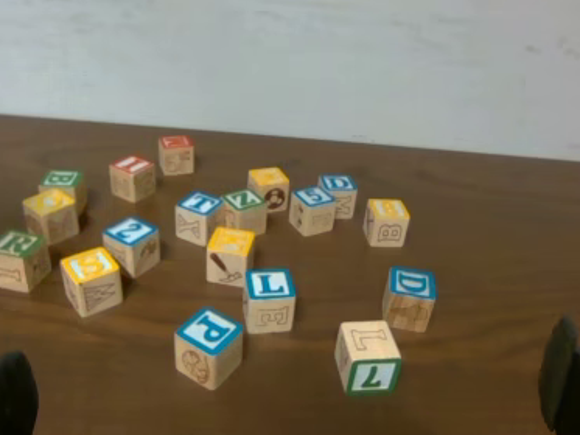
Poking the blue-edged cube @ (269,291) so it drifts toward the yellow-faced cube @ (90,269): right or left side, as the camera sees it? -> Right.
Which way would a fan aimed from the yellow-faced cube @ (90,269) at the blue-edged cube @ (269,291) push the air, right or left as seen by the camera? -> Right.
